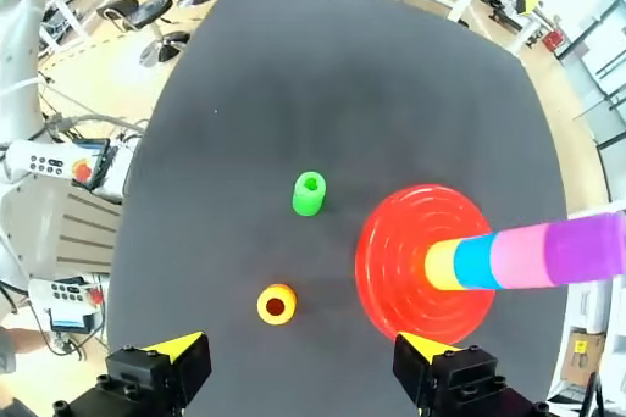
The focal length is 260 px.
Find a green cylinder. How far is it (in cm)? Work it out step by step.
Position in the image: (310, 184)
Endpoints: (293, 193), (323, 193)
Apparent size = 323 - 293 = 30 px
Physical size ≈ 2.4 cm
Depth = focal length · physical size / apparent size = 260 · 2.4 / 30 = 20.8 cm
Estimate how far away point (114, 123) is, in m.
0.450
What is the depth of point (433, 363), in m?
0.068
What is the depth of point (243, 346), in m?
0.231
